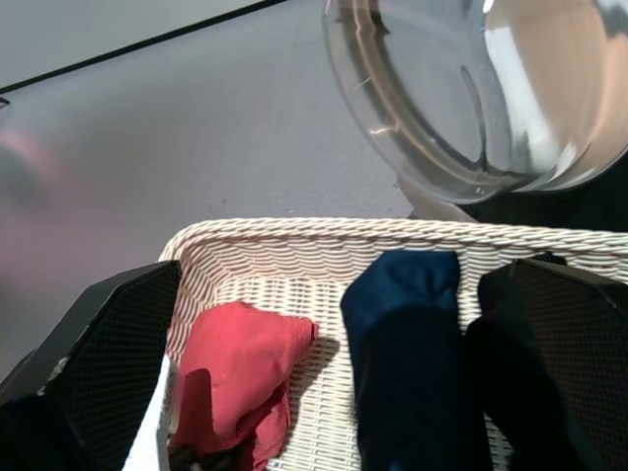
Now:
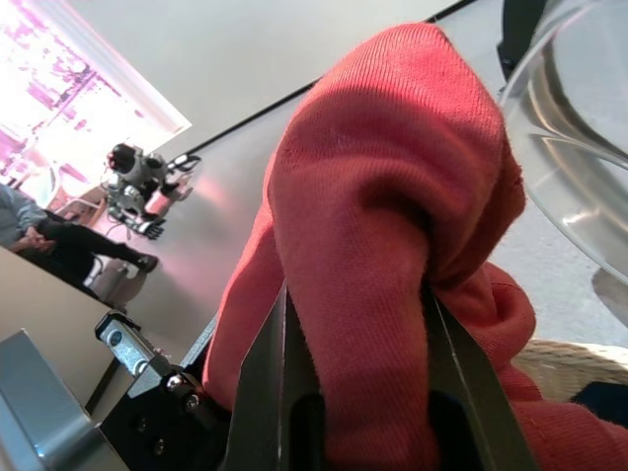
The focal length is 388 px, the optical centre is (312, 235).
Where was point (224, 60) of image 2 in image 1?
out of view
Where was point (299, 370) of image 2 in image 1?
on the gripper
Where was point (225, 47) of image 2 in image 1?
out of view
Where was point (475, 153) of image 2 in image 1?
moved
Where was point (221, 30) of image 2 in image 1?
out of view
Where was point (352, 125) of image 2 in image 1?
moved
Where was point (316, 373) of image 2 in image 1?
on the gripper
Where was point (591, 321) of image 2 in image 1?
hidden
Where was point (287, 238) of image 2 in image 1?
moved
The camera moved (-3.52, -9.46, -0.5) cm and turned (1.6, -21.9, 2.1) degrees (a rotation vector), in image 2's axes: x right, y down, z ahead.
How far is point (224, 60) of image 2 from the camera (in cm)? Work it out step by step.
In image 1: out of view, so can't triangulate
Depth ≈ 214.5 cm
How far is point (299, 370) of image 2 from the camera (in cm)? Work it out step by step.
In image 1: it moves with the camera, so can't triangulate
Depth ≈ 7.3 cm
